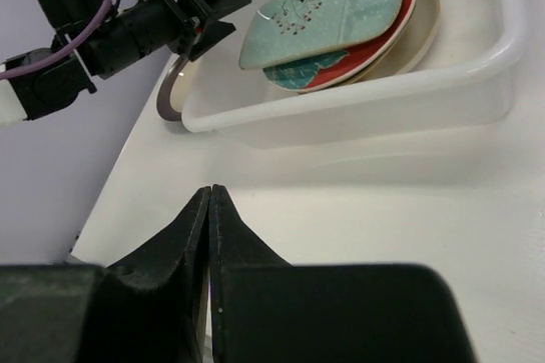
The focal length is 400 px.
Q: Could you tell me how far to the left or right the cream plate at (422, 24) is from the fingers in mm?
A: 237 to the right
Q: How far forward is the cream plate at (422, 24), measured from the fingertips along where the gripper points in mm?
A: 321
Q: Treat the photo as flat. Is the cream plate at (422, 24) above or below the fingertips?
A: above
